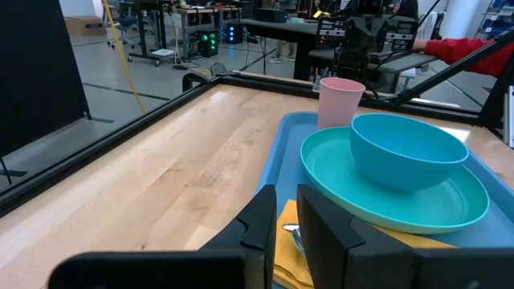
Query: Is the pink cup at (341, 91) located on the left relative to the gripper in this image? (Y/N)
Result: N
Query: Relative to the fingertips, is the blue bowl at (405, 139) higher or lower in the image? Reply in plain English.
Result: The blue bowl at (405, 139) is higher in the image.
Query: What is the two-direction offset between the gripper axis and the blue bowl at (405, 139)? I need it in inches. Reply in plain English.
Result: Aligning the claw with the blue bowl at (405, 139) in the end effector's frame takes 8.5 in to the right and 2.7 in down.
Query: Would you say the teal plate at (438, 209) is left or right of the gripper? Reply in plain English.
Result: Measured against the claw, the teal plate at (438, 209) lies right.
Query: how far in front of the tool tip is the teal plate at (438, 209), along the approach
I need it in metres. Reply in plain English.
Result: The approach depth from the fingertips to the teal plate at (438, 209) is about 0.203 m.
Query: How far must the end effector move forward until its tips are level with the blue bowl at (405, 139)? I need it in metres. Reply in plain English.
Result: Along the gripper's pointing direction, the blue bowl at (405, 139) lies ahead of the fingertips by 0.286 m.
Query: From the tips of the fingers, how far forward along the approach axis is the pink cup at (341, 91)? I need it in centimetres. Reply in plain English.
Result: The forward distance from the fingertips along the approach axis to the pink cup at (341, 91) is 35.9 cm.
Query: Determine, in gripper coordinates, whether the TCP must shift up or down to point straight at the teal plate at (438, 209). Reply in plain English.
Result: To aim directly at the teal plate at (438, 209), the end effector must shift, in its own frame, down.
